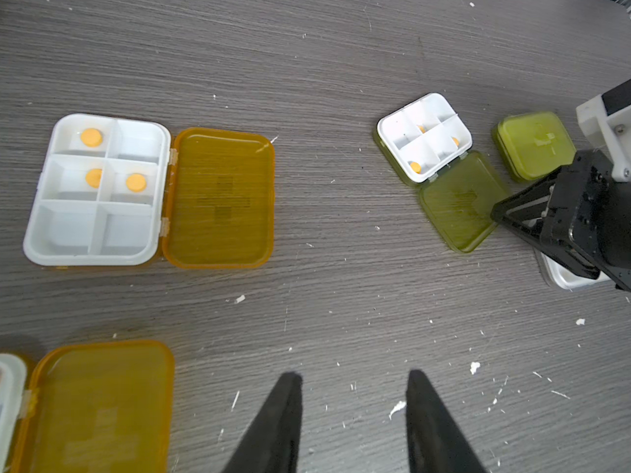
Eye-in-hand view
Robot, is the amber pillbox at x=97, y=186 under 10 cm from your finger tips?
No
